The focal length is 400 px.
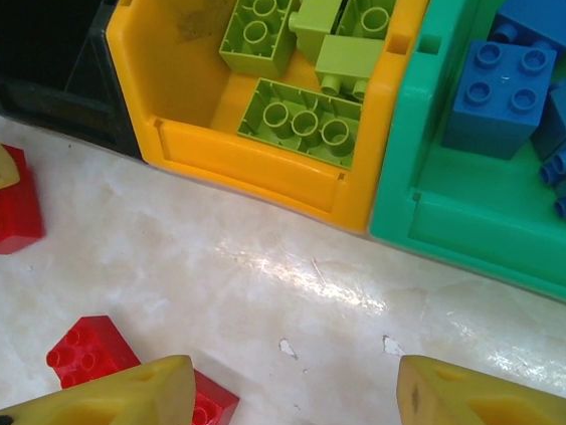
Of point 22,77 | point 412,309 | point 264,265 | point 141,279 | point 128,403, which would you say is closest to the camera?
point 128,403

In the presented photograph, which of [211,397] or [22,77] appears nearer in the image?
[211,397]

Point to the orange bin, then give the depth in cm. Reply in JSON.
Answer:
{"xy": [263, 164], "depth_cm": 17.3}

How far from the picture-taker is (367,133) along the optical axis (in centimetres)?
13.7

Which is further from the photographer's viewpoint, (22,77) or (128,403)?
(22,77)

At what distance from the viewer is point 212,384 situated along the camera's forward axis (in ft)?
0.655

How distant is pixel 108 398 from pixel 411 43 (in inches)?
4.98

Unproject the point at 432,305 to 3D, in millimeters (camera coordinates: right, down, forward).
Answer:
(70, 43, 180)

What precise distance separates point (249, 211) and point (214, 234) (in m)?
0.024

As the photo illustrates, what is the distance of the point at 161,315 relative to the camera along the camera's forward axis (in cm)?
22.1

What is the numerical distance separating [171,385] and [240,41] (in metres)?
0.191

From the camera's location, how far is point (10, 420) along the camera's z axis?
6.3 centimetres

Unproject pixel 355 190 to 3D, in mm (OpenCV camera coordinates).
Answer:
(28, -9, 154)

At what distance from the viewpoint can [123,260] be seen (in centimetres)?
23.6

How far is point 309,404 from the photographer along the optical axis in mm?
187

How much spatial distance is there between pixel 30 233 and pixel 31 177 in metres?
0.044

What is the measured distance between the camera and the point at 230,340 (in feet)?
0.675

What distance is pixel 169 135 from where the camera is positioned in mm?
188
